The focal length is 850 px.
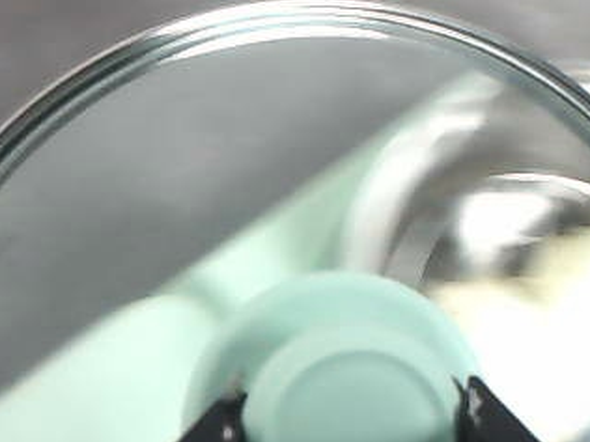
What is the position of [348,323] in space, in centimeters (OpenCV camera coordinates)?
(0.7, 1.4, 11.1)

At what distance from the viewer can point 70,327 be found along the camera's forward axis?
1.257ft

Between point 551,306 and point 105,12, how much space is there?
26.7 cm

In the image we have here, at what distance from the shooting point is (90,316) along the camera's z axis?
38.4 cm

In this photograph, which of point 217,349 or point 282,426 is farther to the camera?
point 217,349

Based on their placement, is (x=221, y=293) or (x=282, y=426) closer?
(x=282, y=426)

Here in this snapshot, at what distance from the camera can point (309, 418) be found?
10.7cm

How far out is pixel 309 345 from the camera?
11.0 centimetres

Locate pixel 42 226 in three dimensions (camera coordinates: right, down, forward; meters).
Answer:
(-0.113, 0.002, 0.392)

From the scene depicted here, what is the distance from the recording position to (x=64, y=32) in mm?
411

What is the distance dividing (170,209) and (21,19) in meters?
0.116

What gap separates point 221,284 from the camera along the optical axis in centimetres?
33.1

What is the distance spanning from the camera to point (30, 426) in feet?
0.957

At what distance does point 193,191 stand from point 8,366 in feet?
0.361

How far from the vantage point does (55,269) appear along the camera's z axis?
0.388 metres

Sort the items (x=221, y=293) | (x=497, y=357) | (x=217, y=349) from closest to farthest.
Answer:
(x=217, y=349) → (x=497, y=357) → (x=221, y=293)

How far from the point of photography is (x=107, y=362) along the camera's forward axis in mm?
296

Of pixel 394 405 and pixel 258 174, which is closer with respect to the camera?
pixel 394 405

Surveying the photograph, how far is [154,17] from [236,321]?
314 millimetres

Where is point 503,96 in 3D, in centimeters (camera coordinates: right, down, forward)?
(6.0, -3.6, 24.1)

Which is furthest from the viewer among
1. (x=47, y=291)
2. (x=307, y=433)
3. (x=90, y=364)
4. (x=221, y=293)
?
(x=47, y=291)

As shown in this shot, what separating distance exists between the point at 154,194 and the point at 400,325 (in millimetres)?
291
